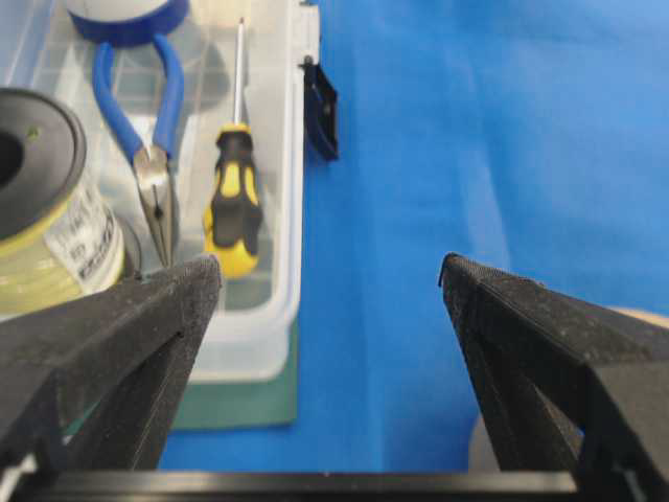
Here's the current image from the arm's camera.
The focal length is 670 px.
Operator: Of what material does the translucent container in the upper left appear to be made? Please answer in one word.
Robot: Plastic
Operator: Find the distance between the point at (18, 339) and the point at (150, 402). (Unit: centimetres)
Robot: 3.7
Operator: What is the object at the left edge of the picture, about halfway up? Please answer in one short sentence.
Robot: It is a spool of pale yellow material with a black end and a white label.
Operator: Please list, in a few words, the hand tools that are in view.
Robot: Pliers and a screwdriver
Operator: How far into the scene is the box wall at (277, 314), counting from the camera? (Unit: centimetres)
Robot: 23.1
